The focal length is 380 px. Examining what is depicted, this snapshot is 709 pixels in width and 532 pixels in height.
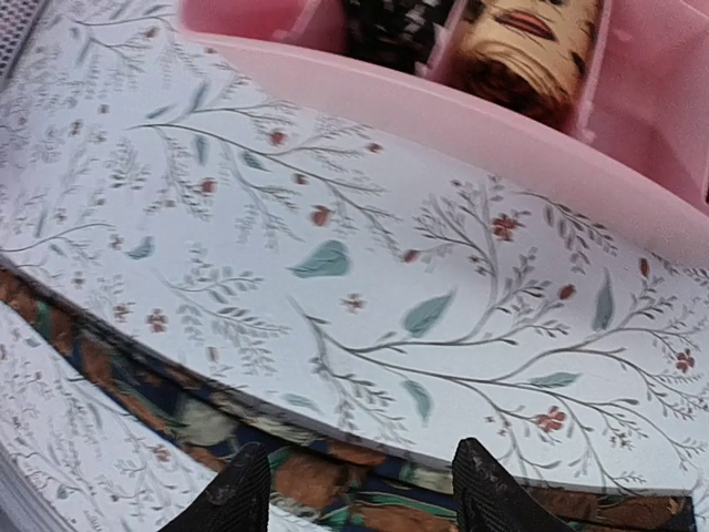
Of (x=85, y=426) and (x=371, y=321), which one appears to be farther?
(x=85, y=426)

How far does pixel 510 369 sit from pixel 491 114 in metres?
0.129

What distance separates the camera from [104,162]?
24.2cm

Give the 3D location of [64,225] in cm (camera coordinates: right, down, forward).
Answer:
(-24.3, -3.2, 25.0)

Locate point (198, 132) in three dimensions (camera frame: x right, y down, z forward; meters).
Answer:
(-0.103, -0.085, 0.222)

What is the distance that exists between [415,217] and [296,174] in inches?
2.79

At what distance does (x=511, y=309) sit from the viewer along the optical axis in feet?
0.587

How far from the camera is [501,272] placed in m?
0.181

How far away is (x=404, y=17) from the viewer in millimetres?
156

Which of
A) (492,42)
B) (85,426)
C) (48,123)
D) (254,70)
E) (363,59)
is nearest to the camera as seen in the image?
(492,42)

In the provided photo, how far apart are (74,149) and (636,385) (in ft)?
1.440

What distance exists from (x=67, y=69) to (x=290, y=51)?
327 millimetres

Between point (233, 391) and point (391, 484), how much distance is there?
0.347 feet

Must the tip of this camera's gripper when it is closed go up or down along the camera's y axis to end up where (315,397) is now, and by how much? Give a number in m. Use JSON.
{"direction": "down", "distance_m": 0.021}

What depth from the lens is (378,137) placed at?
7.77 inches

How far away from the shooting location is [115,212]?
0.773 feet

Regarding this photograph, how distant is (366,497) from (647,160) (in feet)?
0.790

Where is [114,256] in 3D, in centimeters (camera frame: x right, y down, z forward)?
(-17.4, -0.5, 23.4)

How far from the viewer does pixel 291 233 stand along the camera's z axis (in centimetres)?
20.5

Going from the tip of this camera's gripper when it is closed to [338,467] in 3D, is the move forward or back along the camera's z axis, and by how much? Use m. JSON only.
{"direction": "forward", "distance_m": 0.090}

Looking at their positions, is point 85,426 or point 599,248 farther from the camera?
point 85,426

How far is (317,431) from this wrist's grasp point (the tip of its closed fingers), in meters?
0.110

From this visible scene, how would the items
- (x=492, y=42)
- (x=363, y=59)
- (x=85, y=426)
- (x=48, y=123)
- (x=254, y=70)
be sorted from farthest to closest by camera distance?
(x=48, y=123) > (x=85, y=426) > (x=363, y=59) > (x=254, y=70) > (x=492, y=42)

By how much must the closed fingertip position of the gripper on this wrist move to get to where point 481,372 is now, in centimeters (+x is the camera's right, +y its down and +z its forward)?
(6.2, 0.4, 8.7)

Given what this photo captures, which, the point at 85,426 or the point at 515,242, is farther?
the point at 85,426

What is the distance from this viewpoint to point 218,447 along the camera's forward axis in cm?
19.6

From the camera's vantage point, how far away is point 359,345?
194 millimetres
